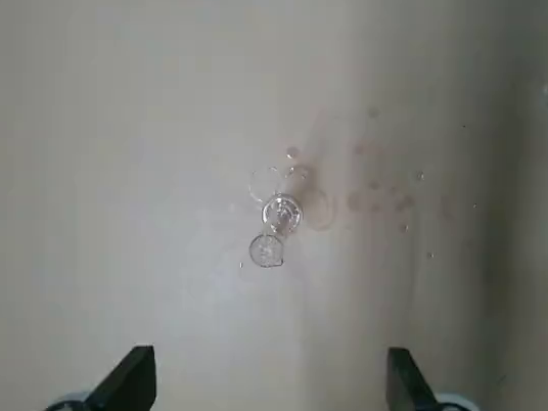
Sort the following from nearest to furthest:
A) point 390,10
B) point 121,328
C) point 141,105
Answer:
point 390,10
point 141,105
point 121,328

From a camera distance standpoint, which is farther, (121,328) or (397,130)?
(121,328)

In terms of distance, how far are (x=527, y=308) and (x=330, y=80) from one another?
452 millimetres

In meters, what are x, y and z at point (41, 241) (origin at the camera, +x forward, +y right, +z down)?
(0.621, -0.356, 0.056)

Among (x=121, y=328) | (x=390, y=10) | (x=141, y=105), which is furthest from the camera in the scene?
(x=121, y=328)

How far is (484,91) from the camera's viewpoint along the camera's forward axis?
1.791 ft

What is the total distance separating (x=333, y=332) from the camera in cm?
60.2

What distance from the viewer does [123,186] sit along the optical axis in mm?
602

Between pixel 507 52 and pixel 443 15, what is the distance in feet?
0.34

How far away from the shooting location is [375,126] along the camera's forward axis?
1.847 feet

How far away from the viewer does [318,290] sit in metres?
0.60

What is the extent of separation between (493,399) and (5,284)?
2.597 feet

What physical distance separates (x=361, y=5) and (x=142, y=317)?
0.56 m

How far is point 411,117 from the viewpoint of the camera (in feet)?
1.83

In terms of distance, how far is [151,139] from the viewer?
1.936 ft

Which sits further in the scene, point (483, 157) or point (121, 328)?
point (121, 328)

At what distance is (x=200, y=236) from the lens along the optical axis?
601 millimetres

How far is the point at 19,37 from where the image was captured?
0.59 m

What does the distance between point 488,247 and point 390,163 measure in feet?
0.64

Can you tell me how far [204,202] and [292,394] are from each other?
0.33 meters

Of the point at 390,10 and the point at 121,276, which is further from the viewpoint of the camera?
the point at 121,276

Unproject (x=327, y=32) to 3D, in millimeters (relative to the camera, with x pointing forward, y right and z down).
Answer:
(554, 74, -239)

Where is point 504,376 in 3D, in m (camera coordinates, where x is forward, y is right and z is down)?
(0.589, 0.363, 0.270)
